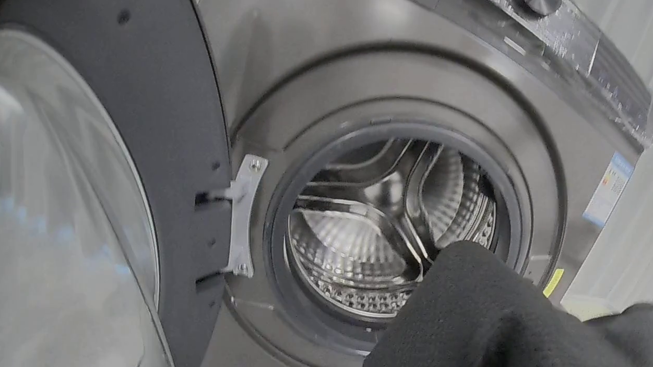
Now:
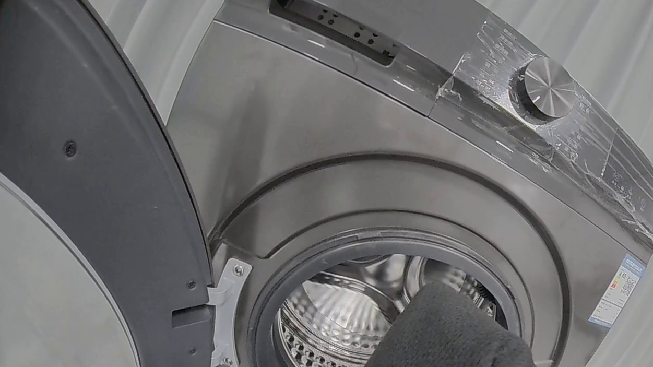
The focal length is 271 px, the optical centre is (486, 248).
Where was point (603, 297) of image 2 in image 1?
[595, 193]
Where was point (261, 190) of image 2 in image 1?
[277, 85]
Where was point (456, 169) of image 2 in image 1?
[458, 59]
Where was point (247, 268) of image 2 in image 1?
[263, 162]
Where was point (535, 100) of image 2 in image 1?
[527, 0]
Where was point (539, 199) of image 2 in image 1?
[533, 89]
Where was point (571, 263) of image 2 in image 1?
[565, 154]
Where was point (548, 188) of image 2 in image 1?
[542, 80]
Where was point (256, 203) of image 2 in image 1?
[271, 99]
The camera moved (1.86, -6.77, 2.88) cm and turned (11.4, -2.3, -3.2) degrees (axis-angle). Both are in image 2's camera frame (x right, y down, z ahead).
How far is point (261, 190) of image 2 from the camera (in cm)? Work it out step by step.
In image 1: (277, 85)
Lens distortion: too large to triangulate
Depth ≈ 18.5 cm
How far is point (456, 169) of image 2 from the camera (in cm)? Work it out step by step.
In image 1: (458, 59)
Lens distortion: too large to triangulate
Depth ≈ 24.1 cm
